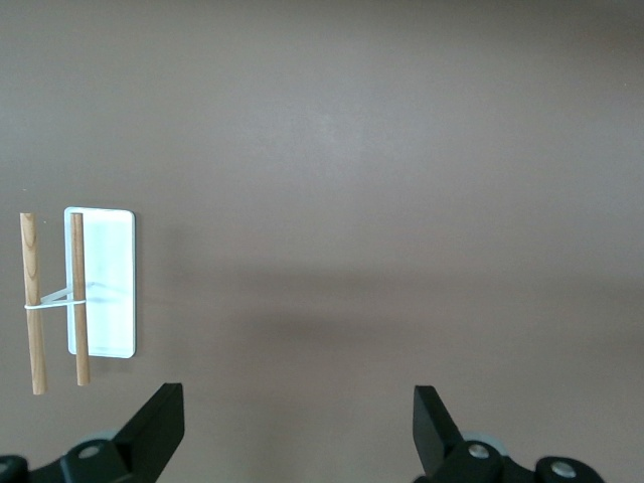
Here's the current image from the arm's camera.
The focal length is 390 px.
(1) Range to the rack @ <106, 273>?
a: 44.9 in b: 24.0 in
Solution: b: 24.0 in
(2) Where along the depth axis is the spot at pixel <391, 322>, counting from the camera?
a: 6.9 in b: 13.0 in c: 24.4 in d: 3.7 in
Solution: c: 24.4 in
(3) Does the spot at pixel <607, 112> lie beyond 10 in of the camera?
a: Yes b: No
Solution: a: Yes
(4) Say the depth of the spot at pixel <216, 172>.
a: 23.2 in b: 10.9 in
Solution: a: 23.2 in
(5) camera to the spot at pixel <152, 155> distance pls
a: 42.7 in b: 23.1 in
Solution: b: 23.1 in
